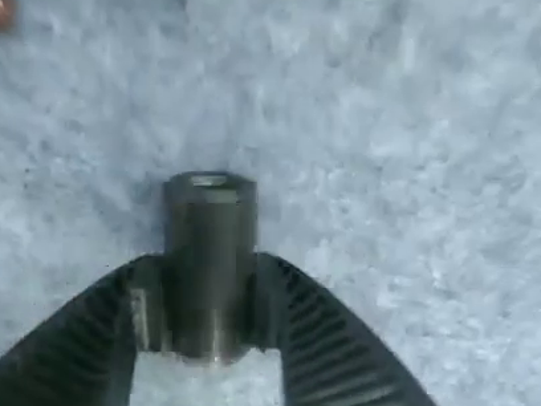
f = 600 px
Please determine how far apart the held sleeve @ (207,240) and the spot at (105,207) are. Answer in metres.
0.026 metres
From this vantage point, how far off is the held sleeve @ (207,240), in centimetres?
10.7 centimetres
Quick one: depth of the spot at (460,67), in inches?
4.4 inches
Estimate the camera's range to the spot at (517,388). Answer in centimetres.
15.0 centimetres
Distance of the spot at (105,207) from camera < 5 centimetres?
no
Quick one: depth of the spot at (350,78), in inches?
4.4 inches
